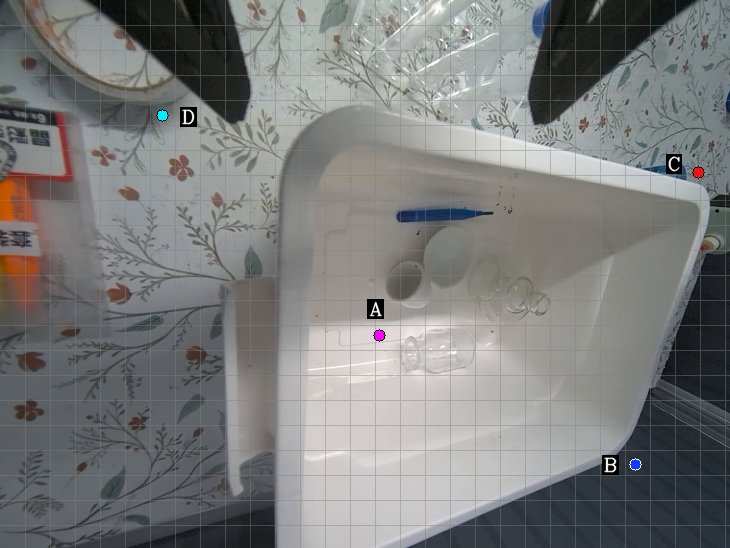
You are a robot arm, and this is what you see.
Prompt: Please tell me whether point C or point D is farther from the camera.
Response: Point C is farther.

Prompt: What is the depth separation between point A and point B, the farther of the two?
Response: I'd say 0.140 metres.

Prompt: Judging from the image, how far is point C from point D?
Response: My estimate is 0.767 metres.

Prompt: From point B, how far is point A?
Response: approx 0.532 metres

